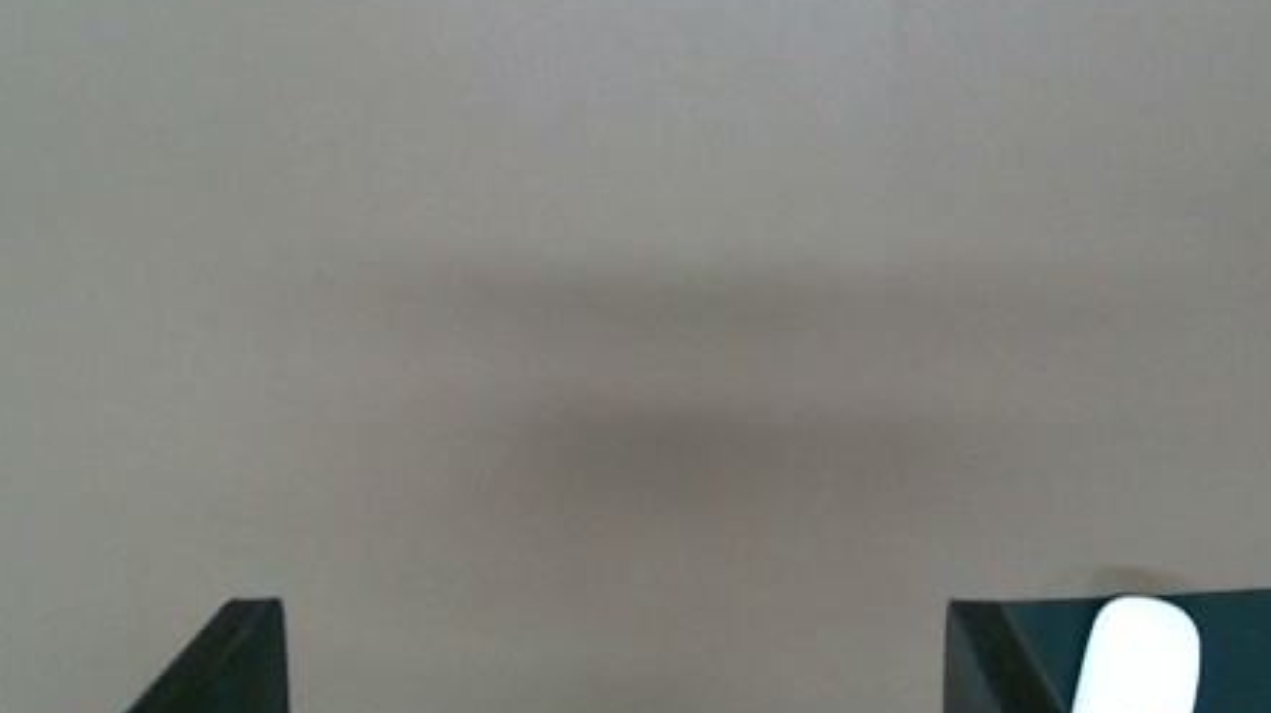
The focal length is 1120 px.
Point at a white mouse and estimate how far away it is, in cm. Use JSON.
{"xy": [1143, 665], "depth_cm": 57.0}
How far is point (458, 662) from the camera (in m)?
0.614
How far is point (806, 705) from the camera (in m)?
0.604
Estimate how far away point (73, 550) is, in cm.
62.0
